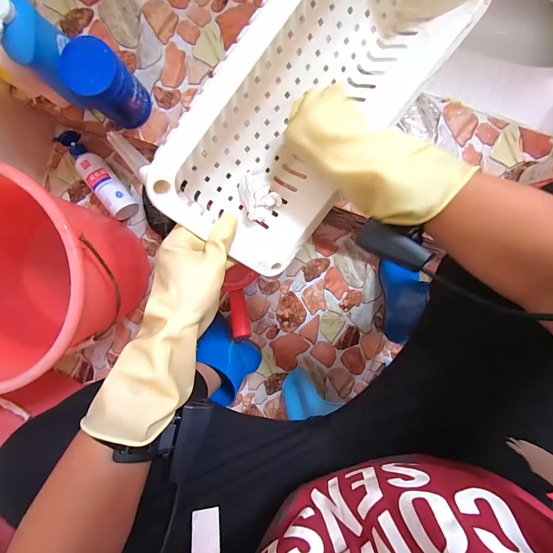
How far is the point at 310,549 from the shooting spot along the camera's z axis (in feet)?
0.70

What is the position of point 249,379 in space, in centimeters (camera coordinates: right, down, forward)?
(-6.9, 26.0, 73.5)

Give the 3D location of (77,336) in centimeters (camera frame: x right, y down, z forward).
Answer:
(-29.3, 8.9, 43.0)

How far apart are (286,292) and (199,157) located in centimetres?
41.9

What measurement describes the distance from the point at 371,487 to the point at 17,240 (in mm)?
752

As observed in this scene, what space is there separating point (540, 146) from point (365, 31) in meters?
0.43

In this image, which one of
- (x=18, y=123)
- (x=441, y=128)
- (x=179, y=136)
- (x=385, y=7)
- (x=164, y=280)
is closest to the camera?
(x=179, y=136)

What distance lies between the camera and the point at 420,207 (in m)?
0.26

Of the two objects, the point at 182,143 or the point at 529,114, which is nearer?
the point at 182,143

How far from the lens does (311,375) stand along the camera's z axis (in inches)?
28.27

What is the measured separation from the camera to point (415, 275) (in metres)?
0.64

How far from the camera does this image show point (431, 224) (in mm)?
267

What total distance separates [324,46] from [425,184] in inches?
10.81

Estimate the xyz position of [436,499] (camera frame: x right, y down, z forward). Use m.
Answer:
(0.097, 0.136, 0.178)

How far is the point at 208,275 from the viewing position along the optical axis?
0.28m

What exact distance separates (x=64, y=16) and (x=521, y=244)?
0.85m

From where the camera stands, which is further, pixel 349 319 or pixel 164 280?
pixel 349 319

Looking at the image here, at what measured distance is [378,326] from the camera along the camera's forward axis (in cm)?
72.0

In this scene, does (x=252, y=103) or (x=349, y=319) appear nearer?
(x=252, y=103)

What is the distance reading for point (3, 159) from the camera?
0.61 m

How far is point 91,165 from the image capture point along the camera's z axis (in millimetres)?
657

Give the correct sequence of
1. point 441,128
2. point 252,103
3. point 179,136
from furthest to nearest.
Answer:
1. point 441,128
2. point 252,103
3. point 179,136

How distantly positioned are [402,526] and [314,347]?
0.55 metres
